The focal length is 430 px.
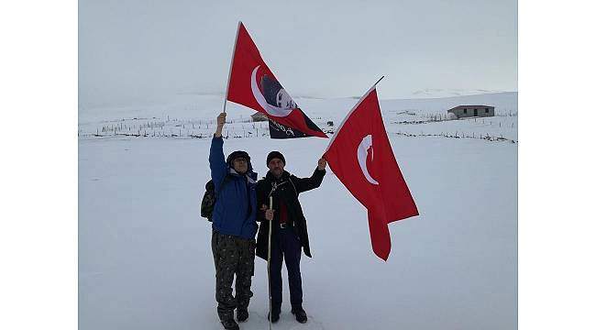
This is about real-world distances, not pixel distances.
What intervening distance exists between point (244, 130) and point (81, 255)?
837cm

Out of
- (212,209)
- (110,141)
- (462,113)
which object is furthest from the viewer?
(462,113)

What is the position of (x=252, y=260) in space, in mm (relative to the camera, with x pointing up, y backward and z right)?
(-703, -3186, -333)

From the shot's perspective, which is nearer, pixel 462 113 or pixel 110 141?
pixel 110 141

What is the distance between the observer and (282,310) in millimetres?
3521

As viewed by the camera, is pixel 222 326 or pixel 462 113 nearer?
pixel 222 326

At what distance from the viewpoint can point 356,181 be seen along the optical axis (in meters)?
3.26

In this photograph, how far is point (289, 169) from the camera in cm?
941

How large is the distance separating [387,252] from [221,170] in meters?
1.36

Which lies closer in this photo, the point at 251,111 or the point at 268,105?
the point at 268,105

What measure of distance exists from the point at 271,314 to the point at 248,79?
1.79 meters

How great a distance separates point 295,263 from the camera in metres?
3.22

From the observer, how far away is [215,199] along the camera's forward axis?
3.09 metres

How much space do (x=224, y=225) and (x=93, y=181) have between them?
6124 millimetres

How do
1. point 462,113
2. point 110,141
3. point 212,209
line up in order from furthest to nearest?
1. point 462,113
2. point 110,141
3. point 212,209

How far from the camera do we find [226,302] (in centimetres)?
310

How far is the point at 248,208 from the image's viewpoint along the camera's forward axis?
3.08 meters

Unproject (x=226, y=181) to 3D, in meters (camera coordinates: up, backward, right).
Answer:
(-0.12, -3.00, -0.50)

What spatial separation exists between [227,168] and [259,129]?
980 centimetres

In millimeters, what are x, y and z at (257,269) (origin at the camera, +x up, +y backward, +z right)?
(-1048, -4371, -411)

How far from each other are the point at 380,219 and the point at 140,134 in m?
10.4

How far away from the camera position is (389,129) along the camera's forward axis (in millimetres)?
13297

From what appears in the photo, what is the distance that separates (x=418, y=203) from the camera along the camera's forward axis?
22.9 ft
